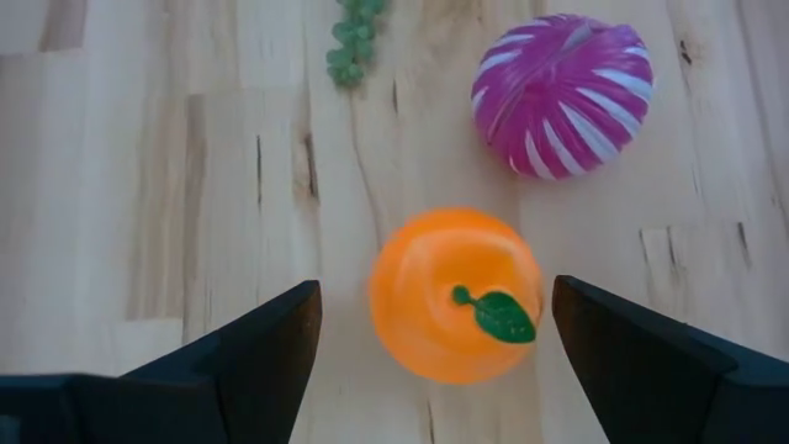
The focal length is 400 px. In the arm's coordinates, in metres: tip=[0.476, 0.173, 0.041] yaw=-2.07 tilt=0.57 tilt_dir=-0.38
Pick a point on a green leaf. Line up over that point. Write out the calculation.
Green leaf: pixel (456, 294)
Spot straight below the gripper: (435, 296)
Gap right in the picture ≈ 0.006 m
Gap up in the picture ≈ 0.000 m
Picture right, in the arm's axes = (cos(yaw), sin(yaw)) = (cos(-2.07), sin(-2.07)) = (-0.479, -0.878)
Picture up, in the arm's axes = (-sin(yaw), cos(yaw)) = (0.878, -0.479)
Move = gap right × picture right + gap up × picture up = 0.006 × (-0.479, -0.878) + 0.000 × (0.878, -0.479) = (-0.003, -0.005) m
New position = tip + move = (0.476, 0.173) + (-0.003, -0.005) = (0.473, 0.168) m
Distance to move = √((-0.003)² + (-0.005)²) = 0.006 m
Lined up to begin with (within 0.02 m)? 0.006 < 0.02, so yes
